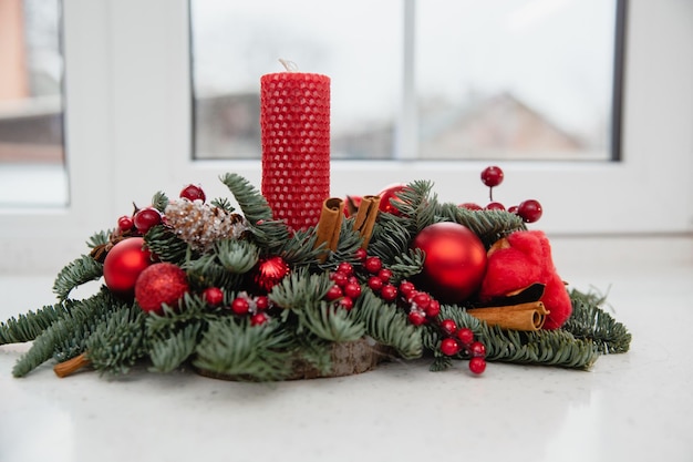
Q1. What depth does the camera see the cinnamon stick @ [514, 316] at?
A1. 74.9 cm

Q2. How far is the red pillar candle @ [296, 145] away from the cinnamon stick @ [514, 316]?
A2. 21.2 cm

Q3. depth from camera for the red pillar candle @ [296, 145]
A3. 76.4 cm

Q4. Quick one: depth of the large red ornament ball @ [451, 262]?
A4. 75.2 cm

